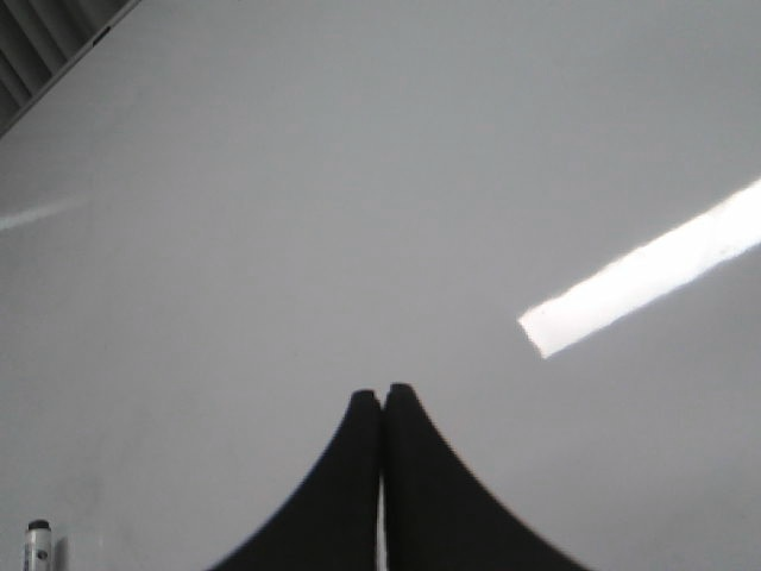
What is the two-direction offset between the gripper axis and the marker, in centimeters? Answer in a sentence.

To line the gripper up with the marker, it should move 22.1cm left and 22.1cm down.

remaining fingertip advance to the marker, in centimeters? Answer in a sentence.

To be level with the marker, the gripper must still advance 20.1cm.

